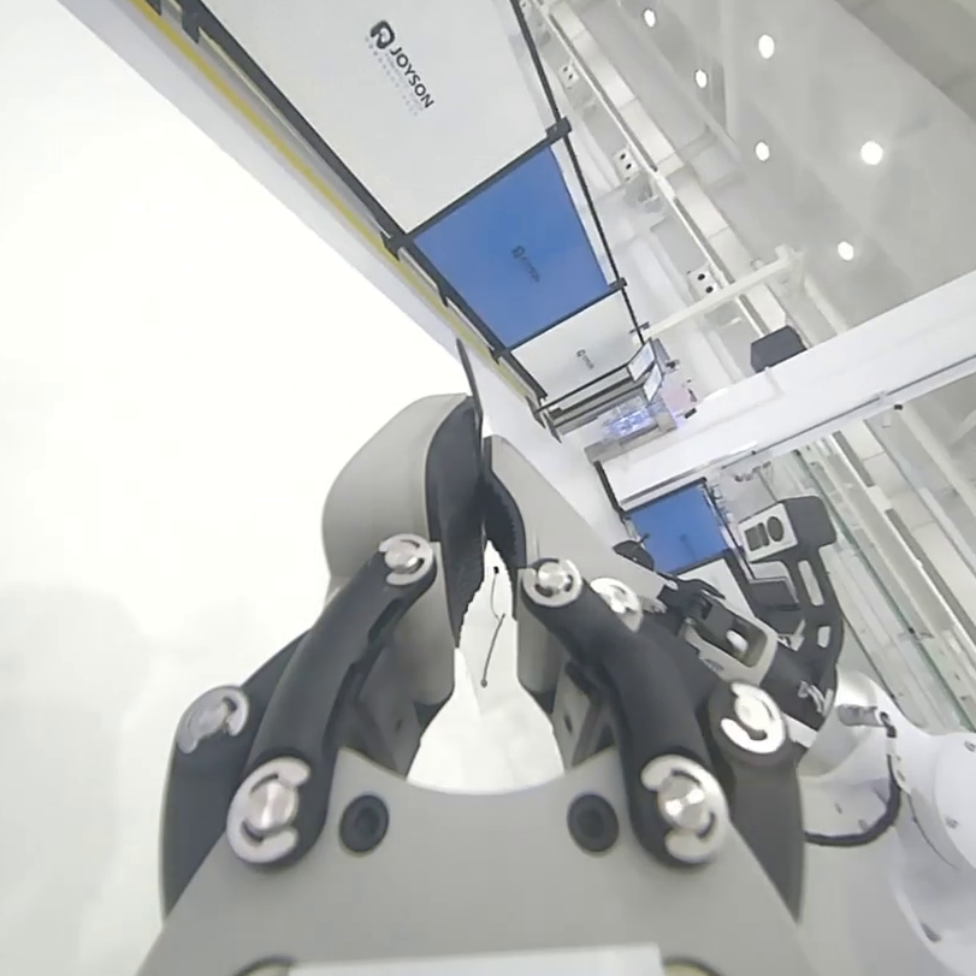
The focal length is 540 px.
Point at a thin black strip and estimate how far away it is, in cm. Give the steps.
Location: (560, 130)
Edges: (408, 241), (568, 123)
Apparent size = √((568 - 408)² + (241 - 123)²) = 199 px
Physical size ≈ 88.0 cm
Depth = focal length · physical size / apparent size = 540 · 88.0 / 199 = 238.8 cm
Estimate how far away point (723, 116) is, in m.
5.005
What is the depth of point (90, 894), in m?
0.152
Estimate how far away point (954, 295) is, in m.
2.950
